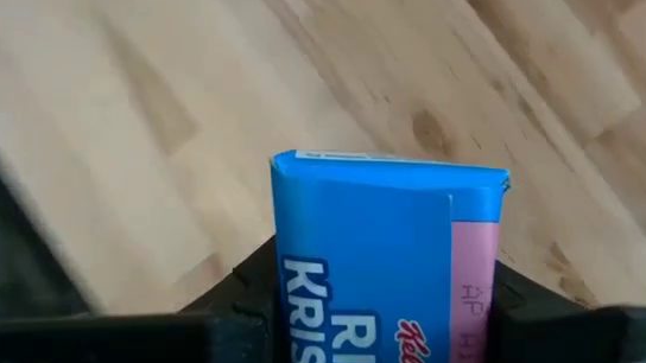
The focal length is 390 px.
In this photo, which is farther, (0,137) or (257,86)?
(0,137)

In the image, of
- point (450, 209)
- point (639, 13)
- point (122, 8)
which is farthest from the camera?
point (122, 8)

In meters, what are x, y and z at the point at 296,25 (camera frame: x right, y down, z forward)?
(-0.017, -0.100, 0.244)

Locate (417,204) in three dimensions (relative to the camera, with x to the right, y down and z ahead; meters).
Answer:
(0.015, 0.004, 0.062)

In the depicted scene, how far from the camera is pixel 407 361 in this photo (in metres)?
0.07

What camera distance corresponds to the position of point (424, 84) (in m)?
0.23

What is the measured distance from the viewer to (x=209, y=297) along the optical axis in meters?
0.07

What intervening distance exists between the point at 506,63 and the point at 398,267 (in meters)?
0.21

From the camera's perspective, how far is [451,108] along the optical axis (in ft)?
0.76

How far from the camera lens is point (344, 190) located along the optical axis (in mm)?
62

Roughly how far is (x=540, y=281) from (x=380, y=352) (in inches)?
8.07

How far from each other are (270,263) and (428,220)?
3.4cm

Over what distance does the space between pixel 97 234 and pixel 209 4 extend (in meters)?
0.17

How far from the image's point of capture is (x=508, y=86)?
228 mm

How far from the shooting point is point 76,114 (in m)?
0.27

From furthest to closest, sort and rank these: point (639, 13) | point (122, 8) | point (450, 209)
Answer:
point (122, 8)
point (639, 13)
point (450, 209)

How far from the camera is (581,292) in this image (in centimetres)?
22.5

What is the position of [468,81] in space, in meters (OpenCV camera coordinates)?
(0.088, -0.061, 0.231)

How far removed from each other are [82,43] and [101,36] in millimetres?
15

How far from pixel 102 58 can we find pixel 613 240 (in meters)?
0.35

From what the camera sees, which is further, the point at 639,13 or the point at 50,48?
the point at 50,48

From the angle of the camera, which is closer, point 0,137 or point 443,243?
point 443,243

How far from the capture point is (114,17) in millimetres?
261
